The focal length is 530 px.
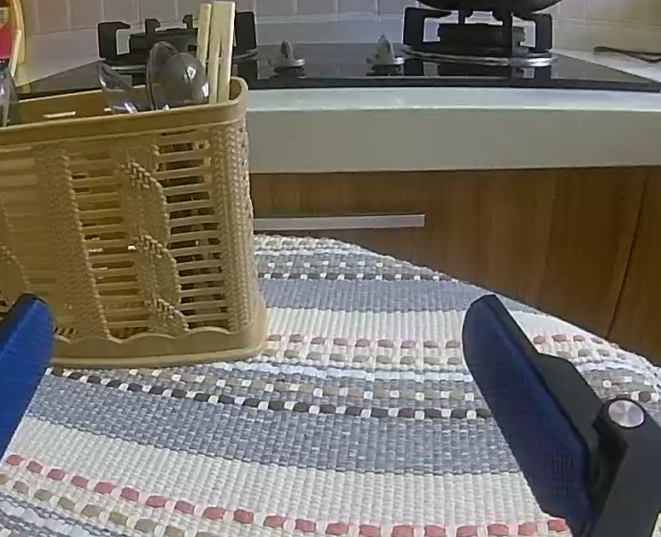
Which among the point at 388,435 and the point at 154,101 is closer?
the point at 388,435

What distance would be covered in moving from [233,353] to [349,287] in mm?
98

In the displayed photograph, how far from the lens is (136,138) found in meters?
0.22

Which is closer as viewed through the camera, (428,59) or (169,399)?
(169,399)

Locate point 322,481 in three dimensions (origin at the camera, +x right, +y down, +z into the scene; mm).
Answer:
(-1, 96, 223)

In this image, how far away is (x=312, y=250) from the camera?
1.300 feet

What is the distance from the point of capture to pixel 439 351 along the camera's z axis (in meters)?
0.30

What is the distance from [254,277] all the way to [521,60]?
1.552 ft

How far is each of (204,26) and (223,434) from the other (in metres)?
0.22

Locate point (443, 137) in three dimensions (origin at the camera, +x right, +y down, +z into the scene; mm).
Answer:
(88, -98, 388)

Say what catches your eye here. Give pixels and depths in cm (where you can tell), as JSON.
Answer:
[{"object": "basket", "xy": [92, 223], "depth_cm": 24.0}, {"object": "black gas hob", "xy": [435, 63]}]

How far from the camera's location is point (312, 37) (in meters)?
0.89

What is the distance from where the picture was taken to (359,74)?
483 millimetres

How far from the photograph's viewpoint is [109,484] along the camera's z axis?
0.700ft

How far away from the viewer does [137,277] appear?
0.851 feet

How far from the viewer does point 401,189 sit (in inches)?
16.60

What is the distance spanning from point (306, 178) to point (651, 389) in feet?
0.96

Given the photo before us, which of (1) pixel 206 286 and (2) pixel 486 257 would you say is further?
(2) pixel 486 257
